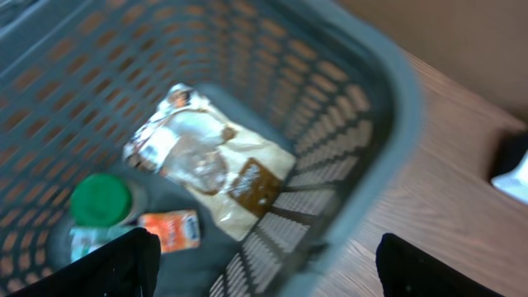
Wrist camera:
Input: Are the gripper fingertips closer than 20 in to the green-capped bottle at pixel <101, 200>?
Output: Yep.
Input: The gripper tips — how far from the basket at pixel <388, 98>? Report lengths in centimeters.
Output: 16.3 cm.
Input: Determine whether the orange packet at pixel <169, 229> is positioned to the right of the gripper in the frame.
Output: Nope.
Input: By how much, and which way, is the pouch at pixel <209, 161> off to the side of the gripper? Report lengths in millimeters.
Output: Left by 81 mm.
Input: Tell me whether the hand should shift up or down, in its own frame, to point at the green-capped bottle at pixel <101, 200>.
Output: Down.
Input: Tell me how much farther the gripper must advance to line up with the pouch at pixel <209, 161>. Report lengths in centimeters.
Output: 27.9 cm.
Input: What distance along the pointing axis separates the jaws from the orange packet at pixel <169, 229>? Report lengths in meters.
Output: 0.204 m.
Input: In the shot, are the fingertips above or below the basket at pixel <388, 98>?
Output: Below.
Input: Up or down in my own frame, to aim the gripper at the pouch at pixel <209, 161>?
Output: Down.
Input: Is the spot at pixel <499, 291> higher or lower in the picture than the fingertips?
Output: Lower.
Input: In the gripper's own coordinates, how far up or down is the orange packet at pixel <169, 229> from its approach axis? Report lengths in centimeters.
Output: Down by 18.3 cm.
